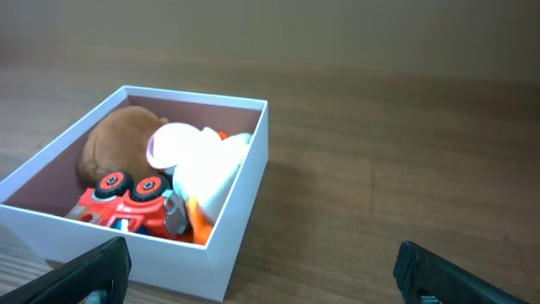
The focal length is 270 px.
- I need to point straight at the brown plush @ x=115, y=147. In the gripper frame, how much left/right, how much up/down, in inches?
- 6.2 inches left, 1.6 inches down
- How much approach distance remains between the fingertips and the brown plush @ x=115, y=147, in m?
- 0.183 metres
